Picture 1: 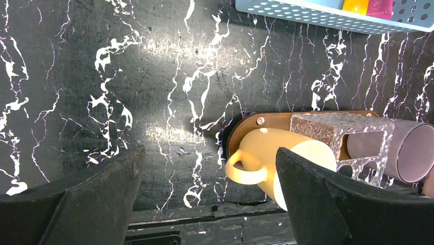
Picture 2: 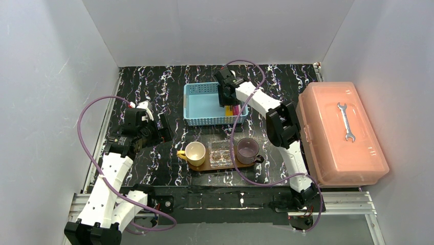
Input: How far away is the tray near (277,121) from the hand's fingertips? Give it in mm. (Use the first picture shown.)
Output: Looks like 199 mm.
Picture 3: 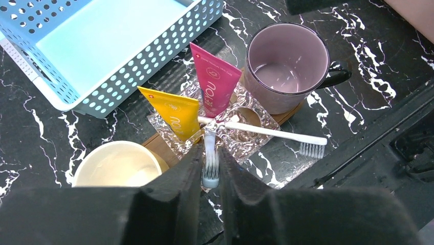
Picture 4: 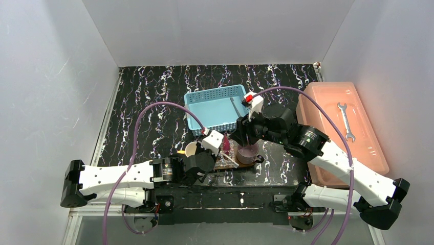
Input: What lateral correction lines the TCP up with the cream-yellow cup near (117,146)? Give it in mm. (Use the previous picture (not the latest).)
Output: Close to 85 mm to the left.
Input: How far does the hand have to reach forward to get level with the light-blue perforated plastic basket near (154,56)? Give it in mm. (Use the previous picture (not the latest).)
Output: 195 mm forward.
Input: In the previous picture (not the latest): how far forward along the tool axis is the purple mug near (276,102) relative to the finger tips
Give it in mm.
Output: Estimated 94 mm.
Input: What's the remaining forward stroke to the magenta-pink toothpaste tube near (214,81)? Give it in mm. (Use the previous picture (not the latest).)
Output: The magenta-pink toothpaste tube near (214,81) is 70 mm ahead.
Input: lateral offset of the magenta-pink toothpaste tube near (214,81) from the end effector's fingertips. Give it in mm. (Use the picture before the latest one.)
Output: Maybe 3 mm to the right.
